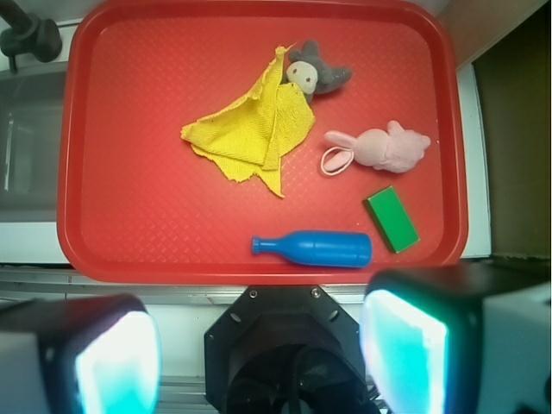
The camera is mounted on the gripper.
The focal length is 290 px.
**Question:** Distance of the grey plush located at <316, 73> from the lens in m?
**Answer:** 0.260m.

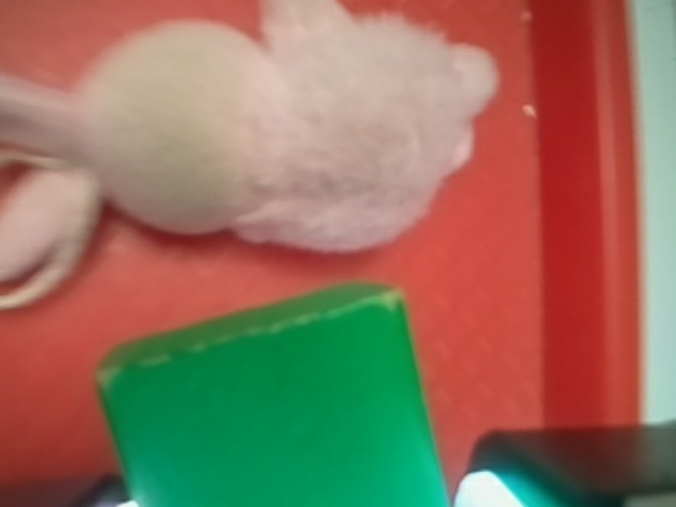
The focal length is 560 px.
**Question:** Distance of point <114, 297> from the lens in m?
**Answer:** 0.110m.

